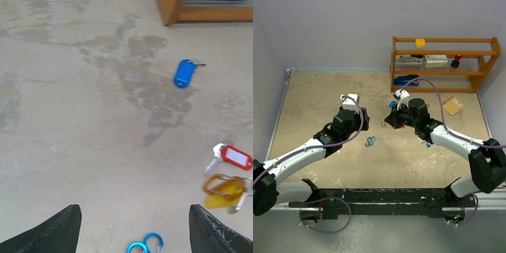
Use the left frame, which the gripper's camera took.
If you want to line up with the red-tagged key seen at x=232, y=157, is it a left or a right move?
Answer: Right.
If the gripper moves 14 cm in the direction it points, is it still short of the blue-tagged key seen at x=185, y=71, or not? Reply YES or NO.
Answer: YES.
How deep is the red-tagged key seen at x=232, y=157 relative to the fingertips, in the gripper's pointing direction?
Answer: 0.166 m.
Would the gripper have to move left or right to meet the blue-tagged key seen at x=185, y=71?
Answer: Right.
